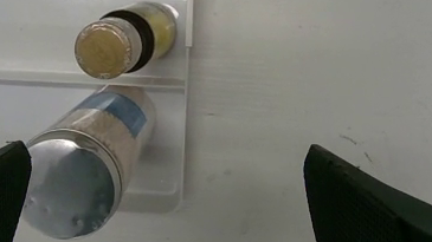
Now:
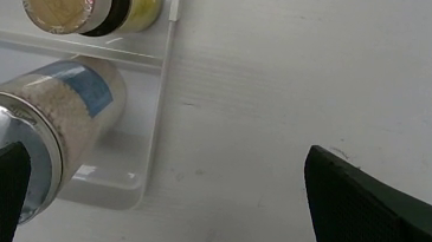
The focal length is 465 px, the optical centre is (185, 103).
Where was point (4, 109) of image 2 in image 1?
[71, 142]
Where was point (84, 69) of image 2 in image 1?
[119, 97]
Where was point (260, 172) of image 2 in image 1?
[281, 166]
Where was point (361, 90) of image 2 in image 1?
[360, 83]
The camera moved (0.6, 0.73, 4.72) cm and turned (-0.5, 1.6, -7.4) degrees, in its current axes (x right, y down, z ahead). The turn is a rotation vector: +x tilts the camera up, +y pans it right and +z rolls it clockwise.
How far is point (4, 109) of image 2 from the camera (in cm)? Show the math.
In image 1: (71, 142)
Lens distortion: small
With the camera's turn undone = (71, 142) rotated by (0.5, -1.6, 7.4) degrees = (53, 122)
Disparity in x = 53 - 4 = 49 px
Pixels from centre = 53 - 185 = -132 px
Depth = (focal length · move right - pixels from centre · move ahead) / disparity = (465 · 0.6 - (-132) · 4.72) / 49 = (279 - (-623.04)) / 49 = 902.04 / 49 = 18.4 cm
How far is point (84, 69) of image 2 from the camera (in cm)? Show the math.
In image 1: (119, 97)
Lens distortion: small
With the camera's turn undone = (119, 97) rotated by (0.5, -1.6, 7.4) degrees = (107, 84)
Disparity in x = 107 - 84 = 23 px
Pixels from centre = 107 - 185 = -78 px
Depth = (focal length · move right - pixels from centre · move ahead) / disparity = (465 · 0.6 - (-78) · 4.72) / 23 = (279 - (-368.16)) / 23 = 647.16 / 23 = 28.1 cm
